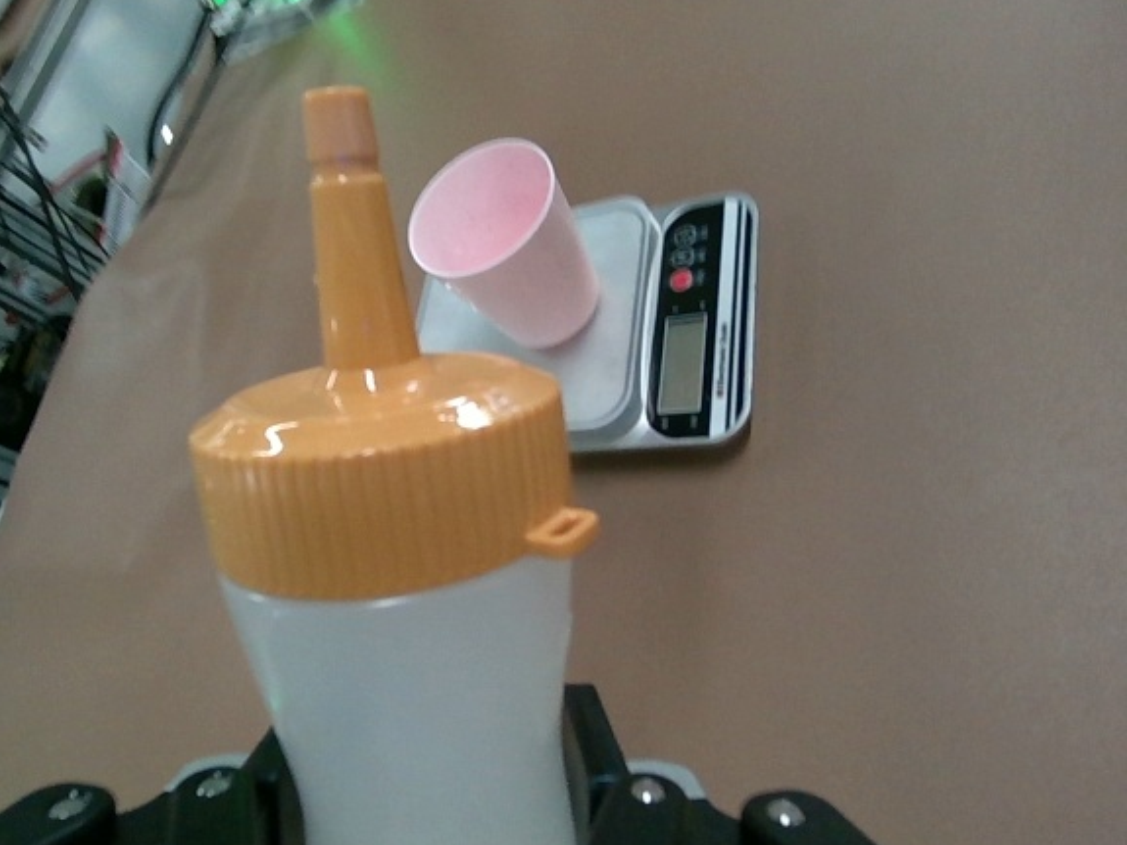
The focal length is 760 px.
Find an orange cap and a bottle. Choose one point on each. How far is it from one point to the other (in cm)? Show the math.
Orange cap: at (392, 471), depth ≈ 9.6 cm
Bottle: at (396, 532), depth ≈ 9.8 cm
Difference across the image ≈ 0.8 cm
Depth difference = 9.8 − 9.6 = 0.2 cm
Total distance = √(difference across the image² + depth difference²) = √(0.8² + 0.2²) = 0.8 cm
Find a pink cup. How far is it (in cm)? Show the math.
Position in the image: (492, 232)
Edge pixels: (459, 155), (540, 348)
Apparent size = √((540 − 459)² + (348 − 155)²) = 209 px
True size ≈ 10.3 cm
Distance from the camera = focal length × true size / apparent size = 760 × 10.3 / 209 = 37.5 cm
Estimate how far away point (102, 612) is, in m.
0.558
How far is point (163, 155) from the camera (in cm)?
81.5
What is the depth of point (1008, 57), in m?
0.381
